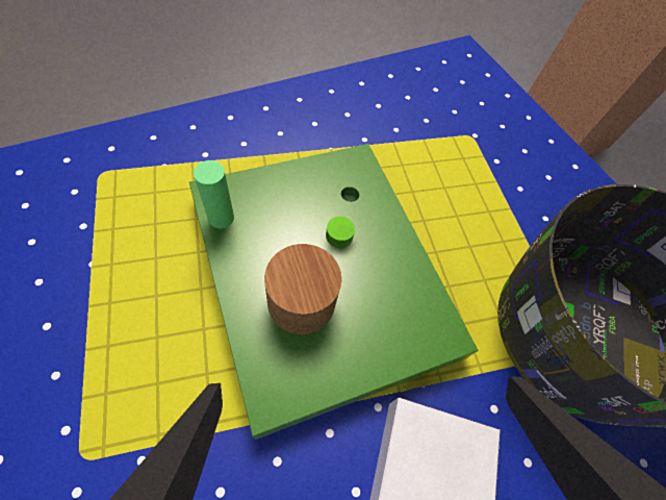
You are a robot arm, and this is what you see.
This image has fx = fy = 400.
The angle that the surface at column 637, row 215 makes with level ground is 86 deg.
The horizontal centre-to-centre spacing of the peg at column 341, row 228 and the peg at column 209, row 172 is 89 mm.
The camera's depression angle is 60 deg.
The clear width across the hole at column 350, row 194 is 15 mm.
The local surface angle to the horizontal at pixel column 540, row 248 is 87 deg.
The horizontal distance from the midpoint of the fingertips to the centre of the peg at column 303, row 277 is 85 mm.
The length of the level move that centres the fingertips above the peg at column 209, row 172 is 167 mm.
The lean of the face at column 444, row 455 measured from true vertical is 90 deg.
